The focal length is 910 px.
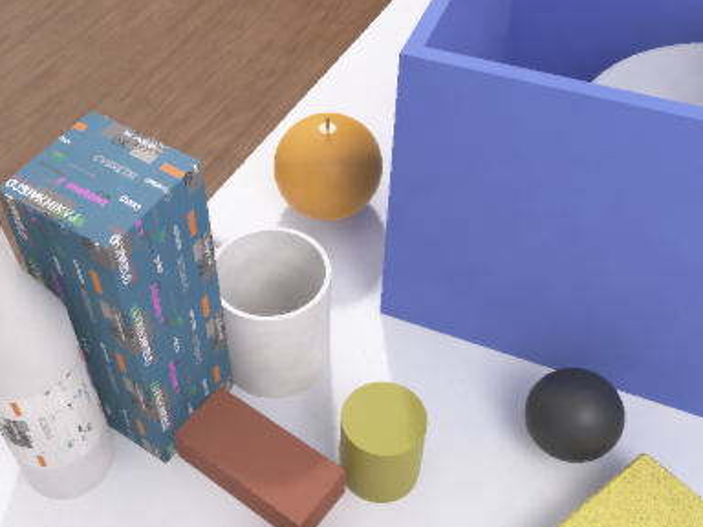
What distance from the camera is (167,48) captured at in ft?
6.882

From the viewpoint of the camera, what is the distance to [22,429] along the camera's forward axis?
0.479m

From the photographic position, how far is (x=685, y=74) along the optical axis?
0.678 metres

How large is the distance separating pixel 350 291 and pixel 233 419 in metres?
0.148

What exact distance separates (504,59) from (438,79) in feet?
0.984

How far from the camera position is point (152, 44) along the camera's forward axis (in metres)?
2.107

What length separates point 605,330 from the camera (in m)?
0.574

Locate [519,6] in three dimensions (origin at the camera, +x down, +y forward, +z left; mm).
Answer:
(-197, 726, -126)

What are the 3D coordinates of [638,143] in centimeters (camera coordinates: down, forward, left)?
(-5.8, 46.9, -13.9)

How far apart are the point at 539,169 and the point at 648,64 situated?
8.62 inches

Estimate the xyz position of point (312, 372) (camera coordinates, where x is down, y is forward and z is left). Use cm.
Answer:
(7.1, 59.3, 2.6)

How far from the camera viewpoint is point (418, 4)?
893 mm

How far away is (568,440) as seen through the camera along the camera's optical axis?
53.9 centimetres

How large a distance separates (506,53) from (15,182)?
0.453 meters

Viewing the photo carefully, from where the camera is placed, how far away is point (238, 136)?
1899 millimetres

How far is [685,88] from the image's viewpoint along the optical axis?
68.0cm
